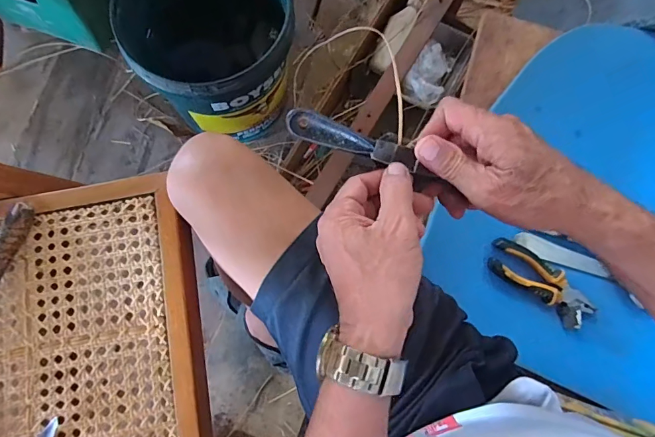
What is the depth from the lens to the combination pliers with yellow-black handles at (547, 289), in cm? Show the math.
Edges: (493, 241), (590, 315)
Real size across the view ~ 16.8 cm
Apparent size = sqrt((590 - 493)**2 + (315 - 241)**2) = 122 px
Focal length ~ 420 px
Distance = focal length * real size / apparent size = 420 * 16.8 / 122 = 57.8 cm
